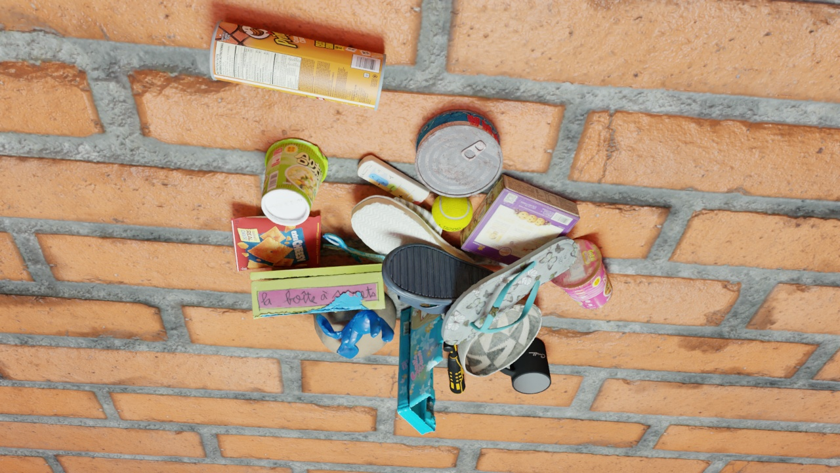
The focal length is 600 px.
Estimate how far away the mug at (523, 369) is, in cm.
122.3
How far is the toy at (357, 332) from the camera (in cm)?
105.0
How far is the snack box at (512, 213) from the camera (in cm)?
100.1
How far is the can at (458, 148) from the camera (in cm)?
90.1
